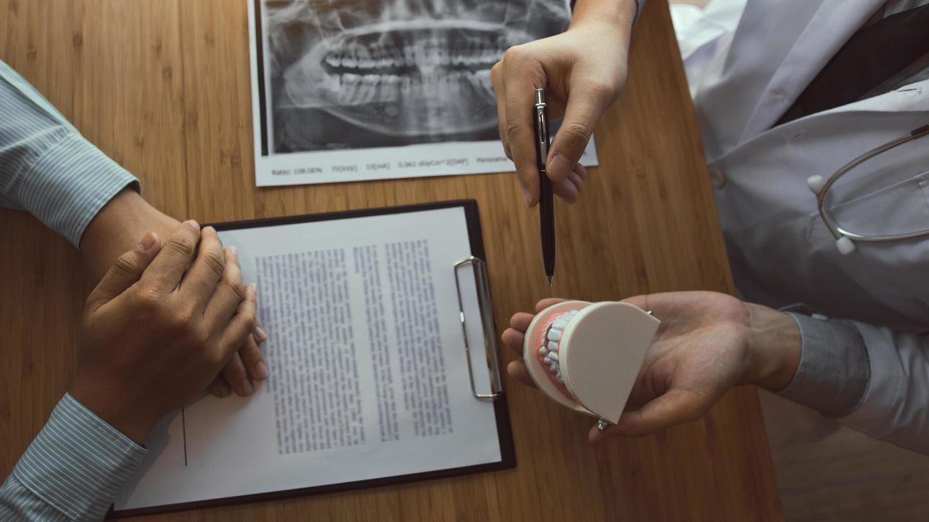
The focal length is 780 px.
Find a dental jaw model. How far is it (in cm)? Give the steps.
Position in the image: (588, 355)
Endpoints: (526, 368), (655, 336)
Apparent size = √((655 - 526)² + (368 - 336)²) = 133 px
Real size ≈ 8.9 cm
Distance = focal length · real size / apparent size = 780 · 8.9 / 133 = 52.2 cm
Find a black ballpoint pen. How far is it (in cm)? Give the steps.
Position in the image: (544, 190)
Endpoints: (538, 88), (551, 284)
Apparent size = √((551 - 538)² + (284 - 88)²) = 196 px
Real size ≈ 14.6 cm
Distance = focal length · real size / apparent size = 780 · 14.6 / 196 = 58.1 cm
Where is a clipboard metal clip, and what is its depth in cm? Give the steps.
Position in the image: (484, 327)
Endpoints: (471, 257), (489, 398)
Apparent size = √((489 - 471)² + (398 - 257)²) = 142 px
Real size ≈ 11.4 cm
Distance = focal length · real size / apparent size = 780 · 11.4 / 142 = 62.6 cm
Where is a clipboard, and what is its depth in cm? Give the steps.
Position in the image: (473, 386)
Endpoints: (110, 517), (486, 277)
Apparent size = √((486 - 110)² + (517 - 277)²) = 446 px
Real size ≈ 35.2 cm
Distance = focal length · real size / apparent size = 780 · 35.2 / 446 = 61.6 cm
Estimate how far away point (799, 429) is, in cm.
72.1
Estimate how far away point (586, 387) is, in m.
0.506
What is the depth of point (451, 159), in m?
0.655
